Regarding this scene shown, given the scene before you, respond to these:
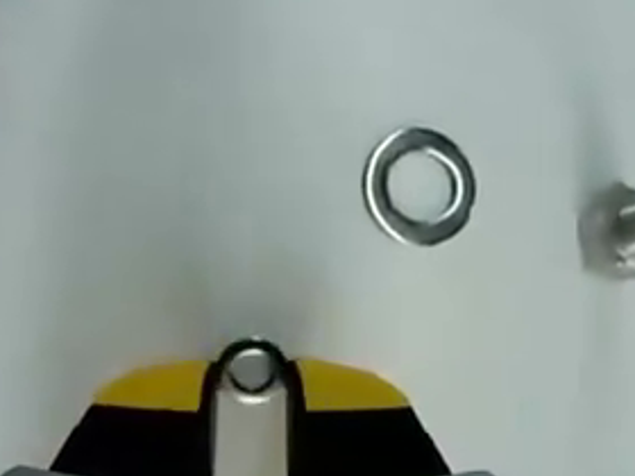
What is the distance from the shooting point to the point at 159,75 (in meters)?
0.133

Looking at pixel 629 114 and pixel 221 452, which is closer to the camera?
pixel 221 452

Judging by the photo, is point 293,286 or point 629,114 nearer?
point 293,286

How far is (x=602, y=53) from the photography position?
0.513 ft

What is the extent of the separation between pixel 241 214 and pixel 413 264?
0.051m

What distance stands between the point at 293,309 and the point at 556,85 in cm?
11.8

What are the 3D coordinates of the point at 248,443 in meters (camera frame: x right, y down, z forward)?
(-0.017, 0.057, 0.124)

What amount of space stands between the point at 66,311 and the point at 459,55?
0.476ft

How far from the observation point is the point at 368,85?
5.56 inches

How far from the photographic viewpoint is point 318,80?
139 millimetres

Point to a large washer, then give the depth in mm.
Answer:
(420, 184), 139 mm

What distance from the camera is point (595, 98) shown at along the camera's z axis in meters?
0.153

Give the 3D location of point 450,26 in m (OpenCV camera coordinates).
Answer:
(0.047, -0.069, 0.148)

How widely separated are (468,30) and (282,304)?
109mm

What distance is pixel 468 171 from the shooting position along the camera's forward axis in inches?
5.57

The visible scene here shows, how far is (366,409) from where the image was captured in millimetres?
90

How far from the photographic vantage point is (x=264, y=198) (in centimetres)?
13.3

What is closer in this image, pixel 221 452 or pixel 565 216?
pixel 221 452

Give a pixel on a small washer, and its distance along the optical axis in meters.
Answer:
(257,366), 0.127 meters
